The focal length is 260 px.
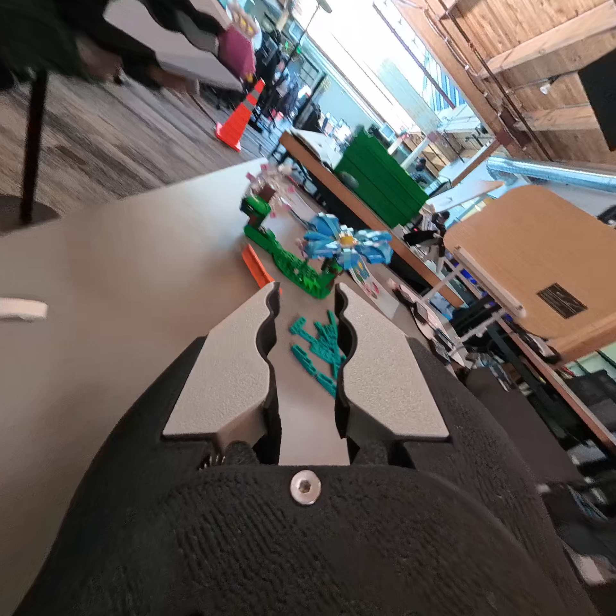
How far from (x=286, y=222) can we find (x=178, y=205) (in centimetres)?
21.3

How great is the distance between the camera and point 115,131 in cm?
159.9

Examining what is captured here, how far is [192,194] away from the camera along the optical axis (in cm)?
30.8

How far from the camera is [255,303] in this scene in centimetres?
11.4

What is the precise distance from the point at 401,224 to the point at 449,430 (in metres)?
0.85

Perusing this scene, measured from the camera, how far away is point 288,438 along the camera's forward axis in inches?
7.14

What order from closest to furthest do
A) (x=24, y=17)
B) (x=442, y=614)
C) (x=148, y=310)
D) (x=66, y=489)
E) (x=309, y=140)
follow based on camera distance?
(x=442, y=614), (x=66, y=489), (x=148, y=310), (x=24, y=17), (x=309, y=140)

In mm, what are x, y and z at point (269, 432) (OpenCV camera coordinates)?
(-26, 83, 172)

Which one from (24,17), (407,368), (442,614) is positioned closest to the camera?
(442,614)

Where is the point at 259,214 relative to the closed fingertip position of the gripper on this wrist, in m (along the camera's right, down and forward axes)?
(-0.058, -0.099, 0.157)

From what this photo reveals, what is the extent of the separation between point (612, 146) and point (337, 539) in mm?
1102

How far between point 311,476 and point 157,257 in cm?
21.3

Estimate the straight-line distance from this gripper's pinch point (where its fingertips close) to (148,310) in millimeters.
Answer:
110

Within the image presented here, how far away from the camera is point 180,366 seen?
8.2 cm

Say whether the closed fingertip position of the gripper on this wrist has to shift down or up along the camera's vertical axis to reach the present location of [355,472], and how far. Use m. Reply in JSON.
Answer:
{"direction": "down", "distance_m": 0.047}

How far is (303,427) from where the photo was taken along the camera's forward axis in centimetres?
19.6

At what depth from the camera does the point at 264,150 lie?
3970 mm

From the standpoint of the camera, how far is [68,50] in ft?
0.73

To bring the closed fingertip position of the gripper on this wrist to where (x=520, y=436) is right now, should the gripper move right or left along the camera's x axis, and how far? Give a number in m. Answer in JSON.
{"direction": "right", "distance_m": 0.396}

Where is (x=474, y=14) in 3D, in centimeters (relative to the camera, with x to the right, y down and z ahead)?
(265.2, -466.3, 411.2)

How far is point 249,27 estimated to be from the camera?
2958mm

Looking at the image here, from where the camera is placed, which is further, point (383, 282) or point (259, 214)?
point (383, 282)

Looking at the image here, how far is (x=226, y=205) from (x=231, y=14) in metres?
4.12

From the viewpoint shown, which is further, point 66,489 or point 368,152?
point 368,152

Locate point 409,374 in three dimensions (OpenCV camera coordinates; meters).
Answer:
(0.031, 0.020, 0.079)

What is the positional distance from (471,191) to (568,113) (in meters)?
5.32

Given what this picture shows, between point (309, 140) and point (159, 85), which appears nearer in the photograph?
point (159, 85)
